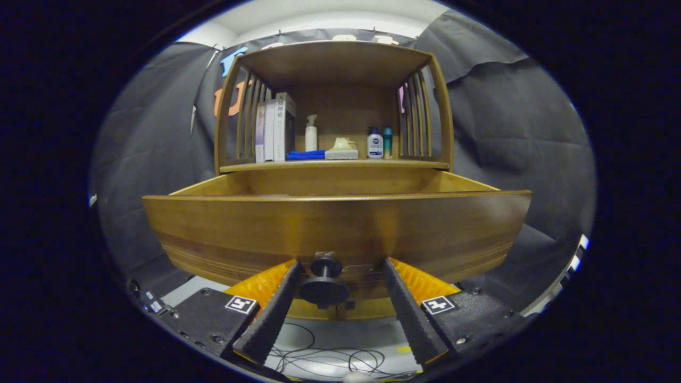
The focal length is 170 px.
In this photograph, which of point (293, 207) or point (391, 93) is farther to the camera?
point (391, 93)

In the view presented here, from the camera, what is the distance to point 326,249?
0.454 feet

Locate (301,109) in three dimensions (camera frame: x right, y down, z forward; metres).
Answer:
(-0.176, -0.394, 0.596)

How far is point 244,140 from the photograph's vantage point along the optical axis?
43.6 centimetres

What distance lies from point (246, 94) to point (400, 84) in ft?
1.885

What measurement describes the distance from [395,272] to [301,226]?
85 mm

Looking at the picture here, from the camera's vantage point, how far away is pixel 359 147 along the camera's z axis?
64.9 centimetres

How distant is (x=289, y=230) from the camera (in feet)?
0.430

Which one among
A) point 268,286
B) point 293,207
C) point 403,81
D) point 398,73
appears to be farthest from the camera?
point 403,81

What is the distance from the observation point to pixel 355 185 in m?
0.382

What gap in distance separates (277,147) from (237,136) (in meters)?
0.140

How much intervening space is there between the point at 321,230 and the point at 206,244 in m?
0.140

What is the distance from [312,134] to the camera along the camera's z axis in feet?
1.923

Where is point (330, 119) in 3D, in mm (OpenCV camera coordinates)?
(-60, -336, 616)

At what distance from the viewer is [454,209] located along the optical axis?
133 millimetres

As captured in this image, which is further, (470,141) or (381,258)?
(470,141)

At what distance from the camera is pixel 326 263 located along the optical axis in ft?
0.440

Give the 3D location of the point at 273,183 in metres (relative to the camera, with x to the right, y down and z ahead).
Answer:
(-0.166, -0.029, 0.373)

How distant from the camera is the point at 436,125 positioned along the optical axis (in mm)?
867

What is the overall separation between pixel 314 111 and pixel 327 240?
638 millimetres

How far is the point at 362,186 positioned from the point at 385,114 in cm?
44.7

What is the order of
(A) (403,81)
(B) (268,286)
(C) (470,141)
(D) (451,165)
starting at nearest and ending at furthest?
(B) (268,286) < (D) (451,165) < (A) (403,81) < (C) (470,141)

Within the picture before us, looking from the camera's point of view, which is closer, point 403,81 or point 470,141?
point 403,81
